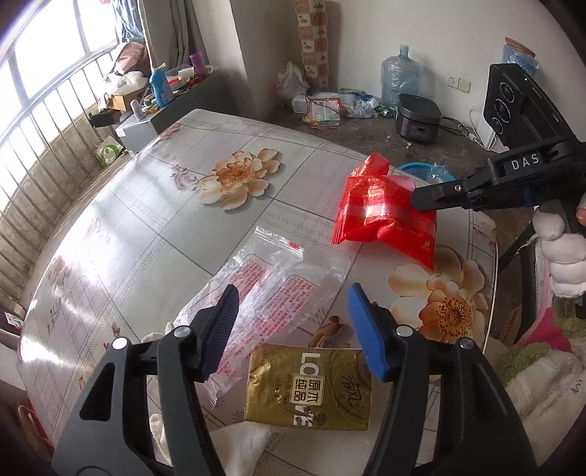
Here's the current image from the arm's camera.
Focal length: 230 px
In three-dimensional space, how far apart are point (x=439, y=272) and point (x=108, y=175)? about 206.5 centimeters
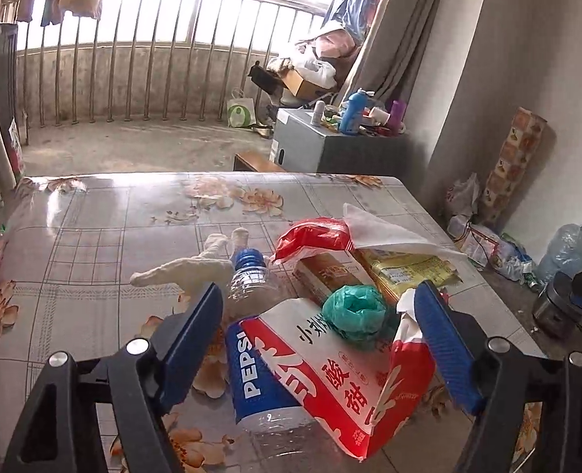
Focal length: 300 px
In three-dimensional space, how far apart are point (x=155, y=19) and point (x=277, y=325)? about 222.6 centimeters
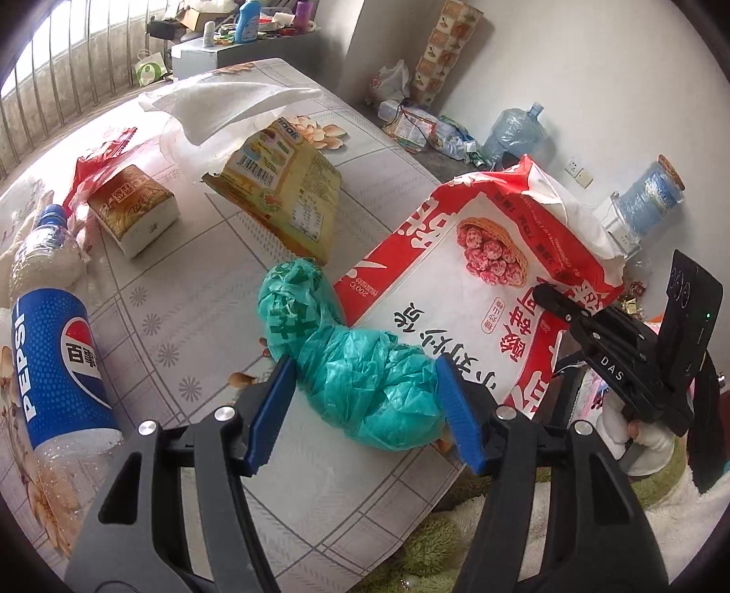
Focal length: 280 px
In three-dimensional space, how far apart are point (x=563, y=211) and point (x=273, y=148)? about 18.0 centimeters
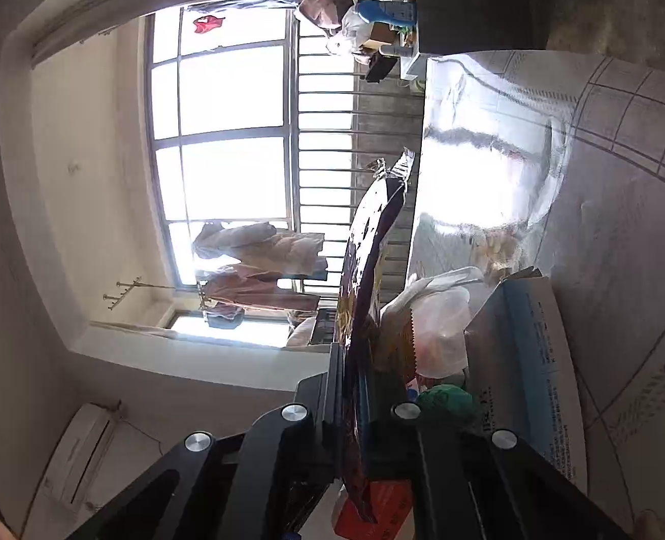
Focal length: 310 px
In three-dimensional space, how far apart are point (x=404, y=494) and point (x=261, y=385)? about 138.0 centimeters
